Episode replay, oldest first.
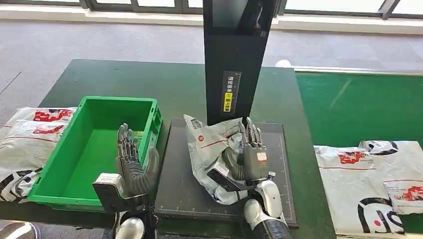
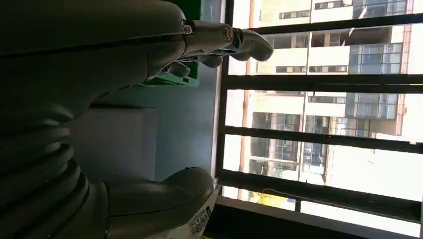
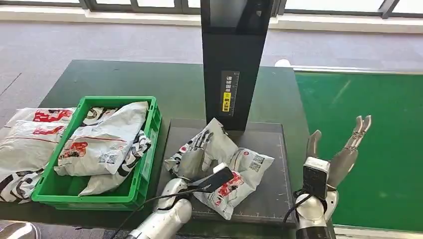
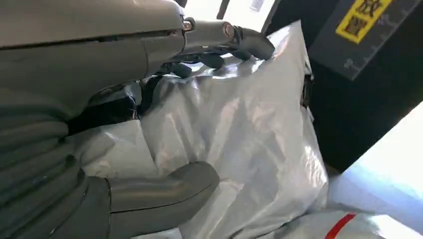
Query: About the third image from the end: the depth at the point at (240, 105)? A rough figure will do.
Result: 2.1 meters
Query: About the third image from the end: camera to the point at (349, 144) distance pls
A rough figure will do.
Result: 1.7 meters
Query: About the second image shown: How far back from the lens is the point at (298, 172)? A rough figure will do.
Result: 1.9 meters
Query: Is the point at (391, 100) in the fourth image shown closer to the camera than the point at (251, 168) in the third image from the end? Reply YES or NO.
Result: YES
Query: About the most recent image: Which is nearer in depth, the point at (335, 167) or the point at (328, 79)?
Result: the point at (328, 79)
